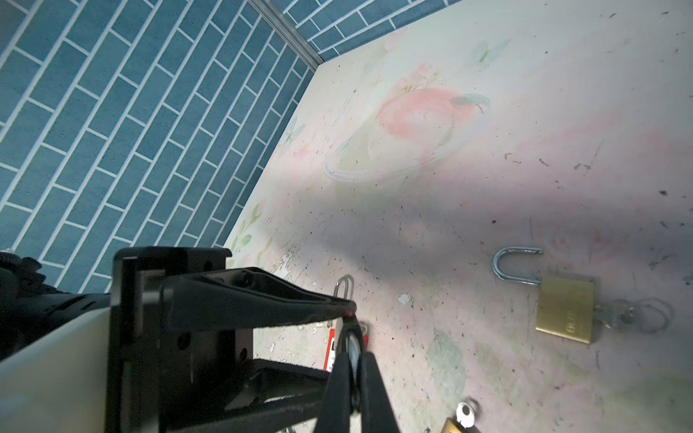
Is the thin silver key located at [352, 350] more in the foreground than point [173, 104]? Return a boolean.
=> True
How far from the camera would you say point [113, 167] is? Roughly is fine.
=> 55cm.
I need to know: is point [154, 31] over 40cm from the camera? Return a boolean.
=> True
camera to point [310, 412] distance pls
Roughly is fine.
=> 11cm.
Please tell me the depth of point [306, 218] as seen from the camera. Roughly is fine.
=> 43cm.
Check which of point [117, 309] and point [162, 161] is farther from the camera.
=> Point [162, 161].
